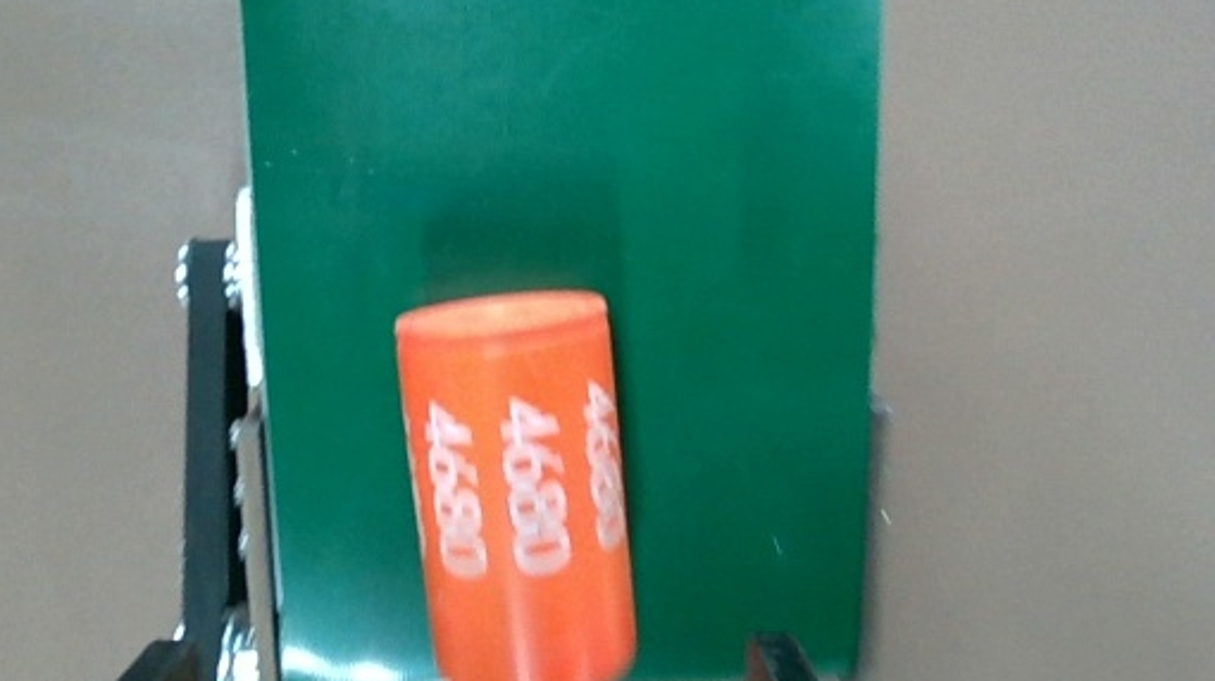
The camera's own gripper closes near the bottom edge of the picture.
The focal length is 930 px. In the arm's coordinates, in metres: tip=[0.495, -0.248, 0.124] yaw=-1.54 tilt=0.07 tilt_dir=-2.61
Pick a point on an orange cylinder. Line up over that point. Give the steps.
Orange cylinder: at (508, 379)
Going straight down, the gripper lands at: (485, 569)
Offset right in the image ≈ 0.005 m
Offset up in the image ≈ 0.042 m
Image right, in the arm's axes = (cos(yaw), sin(yaw)) = (cos(-1.54), sin(-1.54)) = (0.031, -1.000)
Image up, in the arm's axes = (-sin(yaw), cos(yaw)) = (1.000, 0.031)
Move = offset right × image right + offset up × image up = 0.005 × (0.031, -1.000) + 0.042 × (1.000, 0.031) = (0.042, -0.004) m
Goal = tip + move = (0.495, -0.248) + (0.042, -0.004) = (0.537, -0.252) m
Distance to move = √(0.042² + (-0.004)²) = 0.042 m
Lined up before the move (within 0.02 m)? 0.042 ≥ 0.02, so no
